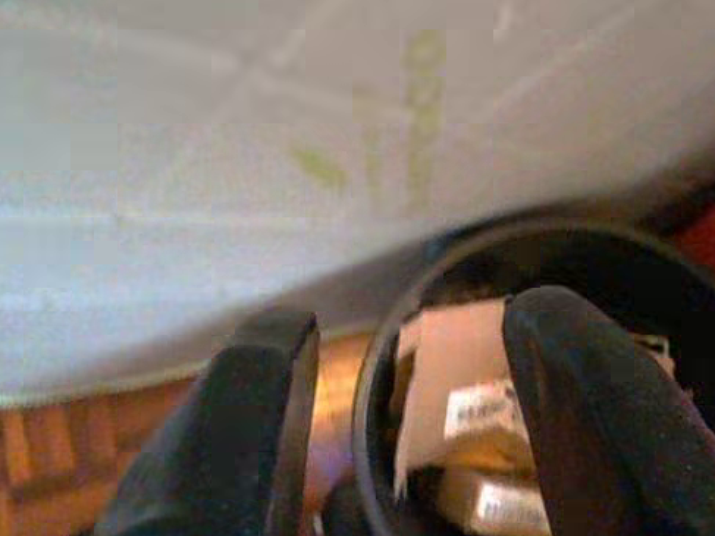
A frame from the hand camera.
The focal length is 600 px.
Between the surface at [128, 71] and the surface at [303, 91], how far is it? Answer in a sentence.
I get 2.1 inches.
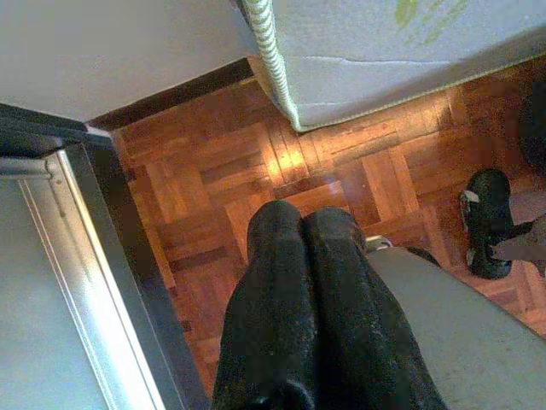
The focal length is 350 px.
Between the black shoe at [489, 222] and the dark-framed panel at [77, 282], how far is it? Answer in a sentence.
I get 28.2 inches.
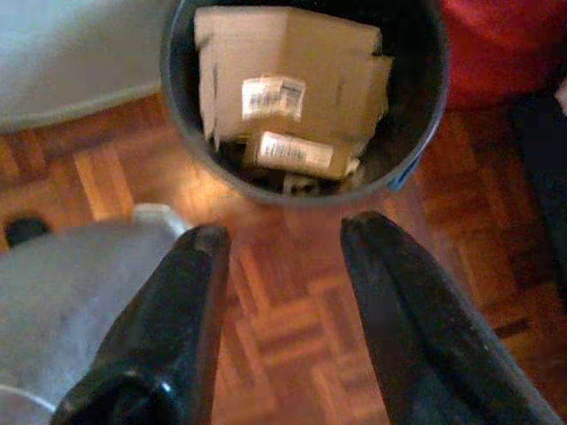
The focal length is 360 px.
Between the surface at [344, 123] and the round black bin at [416, 133], how far is it? Answer in a sentence.
I get 4.2 inches.
